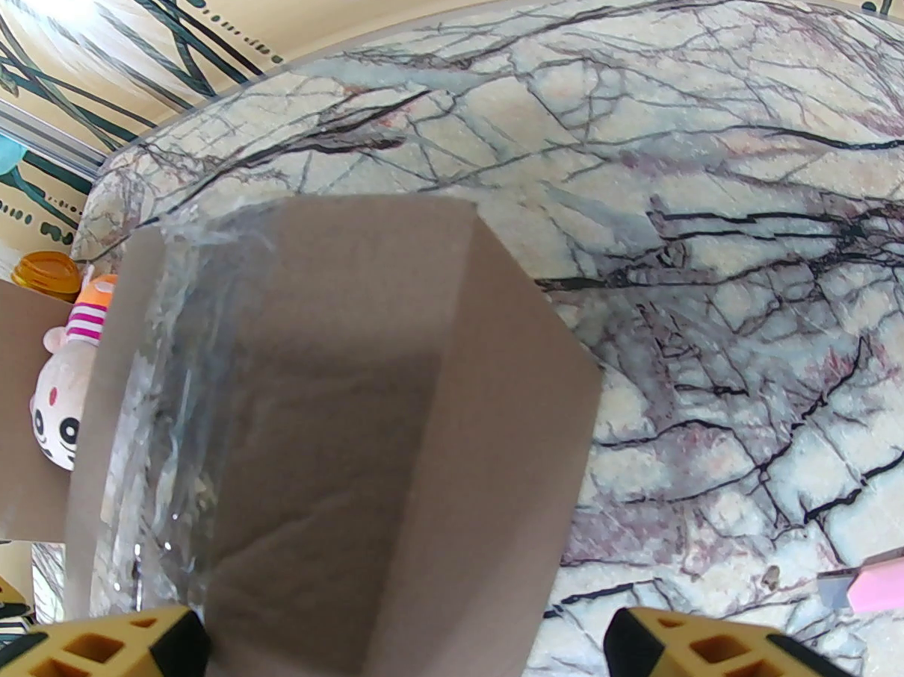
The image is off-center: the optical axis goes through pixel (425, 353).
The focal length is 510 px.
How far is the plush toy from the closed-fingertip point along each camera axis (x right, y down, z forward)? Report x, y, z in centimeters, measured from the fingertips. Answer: (-26.8, -0.9, 21.4)
